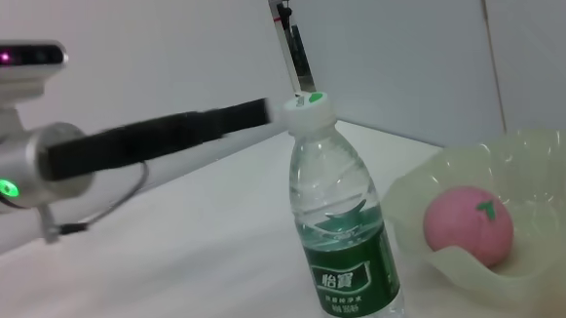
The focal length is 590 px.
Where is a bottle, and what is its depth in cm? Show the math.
Position in the image: (343, 254)
Edges: (297, 230), (380, 208)
Apparent span = sqrt((380 - 297)^2 + (230 - 208)^2) = 86 px
True span: about 5.9 cm
Depth = focal length * true span / apparent span = 590 * 5.9 / 86 = 40.5 cm
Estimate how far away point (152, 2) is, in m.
0.820
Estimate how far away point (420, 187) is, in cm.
53.1
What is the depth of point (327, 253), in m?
0.394
